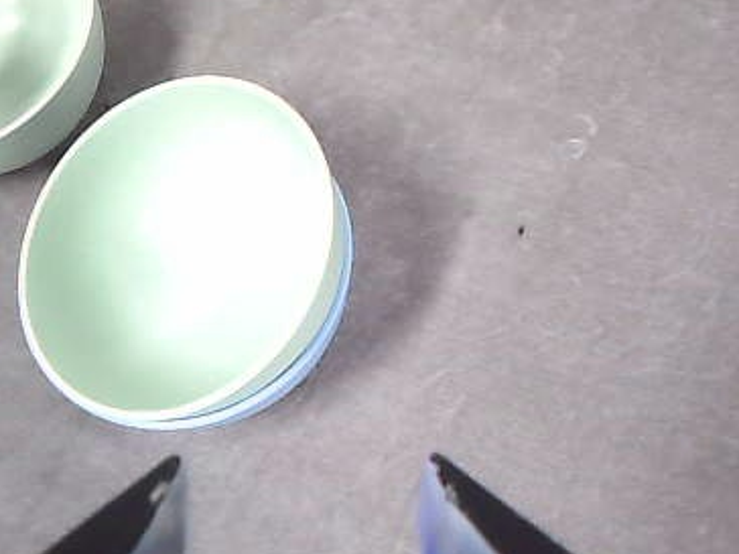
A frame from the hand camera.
Question: Find the depth of the spot at pixel 202,15.
Answer: around 47.0 cm

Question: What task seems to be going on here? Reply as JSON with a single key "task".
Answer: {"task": "stacking bowls"}

Question: Which has the larger depth value, the spot at pixel 648,496 or the spot at pixel 506,143?
Answer: the spot at pixel 506,143

Question: Which has the larger distance to the camera, the spot at pixel 662,522 or the nested green bowl near 179,246?
Answer: the nested green bowl near 179,246

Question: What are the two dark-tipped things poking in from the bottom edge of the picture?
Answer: Gripper fingers

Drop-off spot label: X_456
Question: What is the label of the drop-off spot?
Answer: X_456

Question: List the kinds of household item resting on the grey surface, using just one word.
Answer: Bowls

Question: Along the viewing direction, how far away is the spot at pixel 599,118?
Answer: around 41.0 cm

